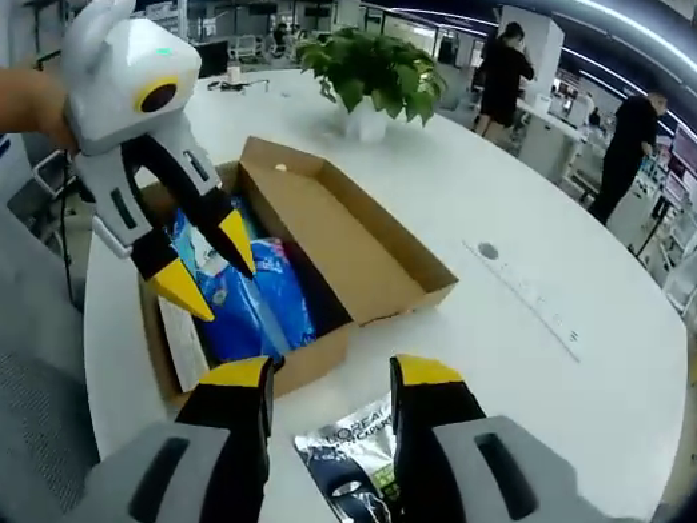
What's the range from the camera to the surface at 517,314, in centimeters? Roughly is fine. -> 35 cm
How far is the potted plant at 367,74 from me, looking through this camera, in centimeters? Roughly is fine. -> 52 cm
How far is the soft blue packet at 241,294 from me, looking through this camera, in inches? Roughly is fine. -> 9 in
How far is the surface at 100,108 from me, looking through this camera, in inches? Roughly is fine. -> 3 in
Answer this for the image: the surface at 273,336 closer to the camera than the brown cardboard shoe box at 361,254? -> yes
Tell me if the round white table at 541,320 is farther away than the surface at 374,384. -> yes
